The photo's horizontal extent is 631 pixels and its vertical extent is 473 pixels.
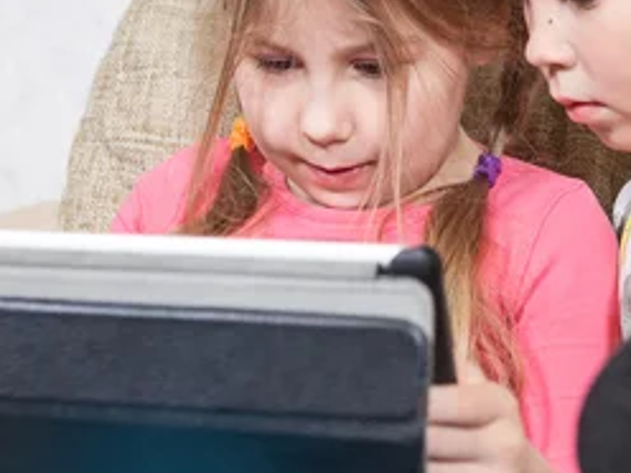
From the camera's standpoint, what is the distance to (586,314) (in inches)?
45.5

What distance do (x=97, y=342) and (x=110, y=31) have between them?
105cm

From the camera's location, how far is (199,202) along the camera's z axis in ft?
4.29

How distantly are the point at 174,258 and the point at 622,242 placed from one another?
516 mm

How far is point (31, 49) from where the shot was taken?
1828mm

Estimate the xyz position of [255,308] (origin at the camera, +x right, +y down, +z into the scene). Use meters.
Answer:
(-0.03, 0.03, 0.76)

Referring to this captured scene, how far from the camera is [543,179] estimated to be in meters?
1.25

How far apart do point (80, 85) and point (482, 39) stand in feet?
2.34

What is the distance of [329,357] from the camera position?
0.75m

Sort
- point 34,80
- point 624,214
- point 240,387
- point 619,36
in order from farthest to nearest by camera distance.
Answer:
point 34,80, point 624,214, point 619,36, point 240,387

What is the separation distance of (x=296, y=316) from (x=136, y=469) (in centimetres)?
13

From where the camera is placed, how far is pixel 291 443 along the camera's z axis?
2.52 feet

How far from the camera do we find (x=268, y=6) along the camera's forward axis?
117 cm

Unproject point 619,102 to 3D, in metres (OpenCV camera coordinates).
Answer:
(0.21, -0.09, 1.10)

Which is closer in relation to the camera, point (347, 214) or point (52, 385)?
point (52, 385)

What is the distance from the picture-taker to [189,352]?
2.51 feet

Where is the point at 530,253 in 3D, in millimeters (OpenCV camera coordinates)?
(156, 12, 1183)

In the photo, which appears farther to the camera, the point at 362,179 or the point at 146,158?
the point at 146,158

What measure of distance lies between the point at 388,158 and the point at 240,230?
15cm

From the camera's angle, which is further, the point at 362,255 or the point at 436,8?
the point at 436,8

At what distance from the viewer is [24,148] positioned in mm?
1865

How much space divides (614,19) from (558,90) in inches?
3.0

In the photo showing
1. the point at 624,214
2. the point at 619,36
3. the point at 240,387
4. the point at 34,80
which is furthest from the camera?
the point at 34,80
